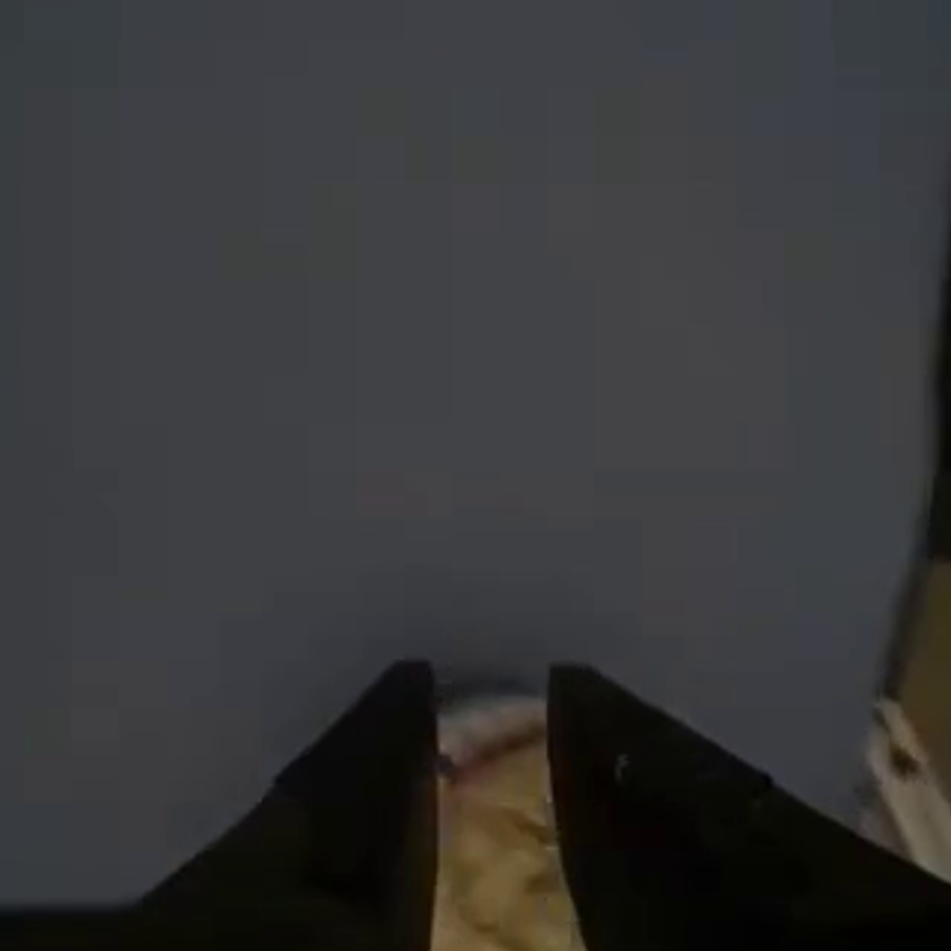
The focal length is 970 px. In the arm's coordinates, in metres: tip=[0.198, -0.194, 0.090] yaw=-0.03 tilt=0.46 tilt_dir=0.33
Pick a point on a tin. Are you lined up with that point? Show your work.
Tin: at (488, 857)
Where the gripper would land: (264, 551)
Gap right in the image ≈ 0.031 m
Gap up in the image ≈ -0.055 m
Image right, in the arm's axes = (cos(yaw), sin(yaw)) = (cos(-0.03), sin(-0.03)) = (1.000, -0.030)
Image up, in the arm's axes = (-sin(yaw), cos(yaw)) = (0.030, 1.000)
Move = gap right · image right + gap up · image up = 0.031 · (1.000, -0.030) + (-0.055) · (0.030, 1.000) = (0.029, -0.056) m
New position = tip + move = (0.198, -0.194) + (0.029, -0.056) = (0.227, -0.250) m
Length of the move = √(0.029² + (-0.056)²) = 0.063 m
Lined up (within 0.02 m)? 0.063 ≥ 0.02, so no
